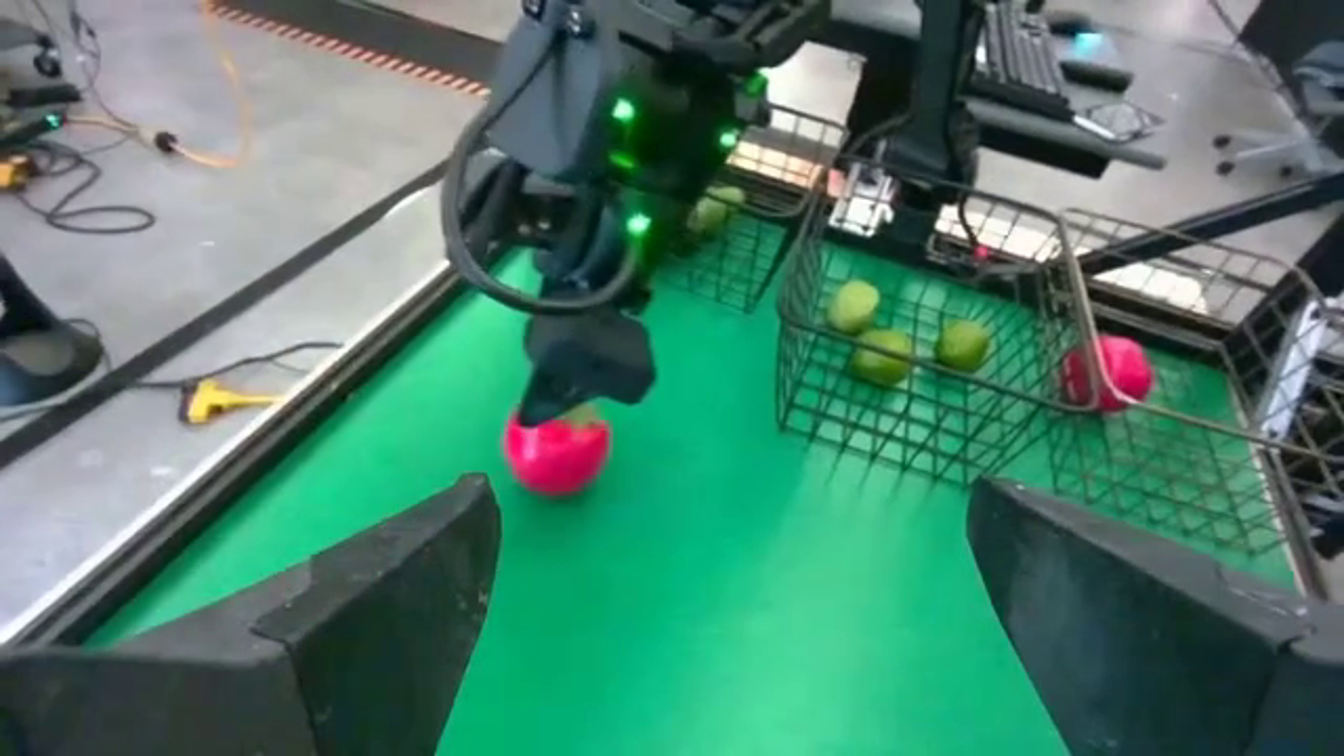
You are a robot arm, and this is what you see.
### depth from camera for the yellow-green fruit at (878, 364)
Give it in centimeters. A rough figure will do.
~60 centimeters

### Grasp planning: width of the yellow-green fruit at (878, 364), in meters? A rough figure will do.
~0.04 meters

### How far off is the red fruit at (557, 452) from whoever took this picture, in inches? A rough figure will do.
~17 inches

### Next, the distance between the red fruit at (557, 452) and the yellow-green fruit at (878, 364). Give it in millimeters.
~306 millimeters

